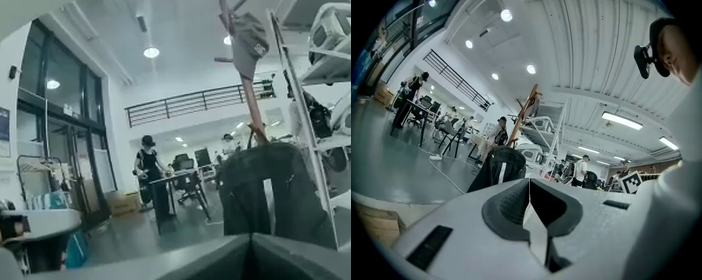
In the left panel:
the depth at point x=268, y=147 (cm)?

44.8 cm

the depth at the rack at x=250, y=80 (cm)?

55.1 cm

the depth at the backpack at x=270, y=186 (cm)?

44.8 cm

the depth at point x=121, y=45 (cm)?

557.5 cm

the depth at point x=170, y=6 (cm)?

446.6 cm

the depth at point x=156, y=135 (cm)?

674.3 cm

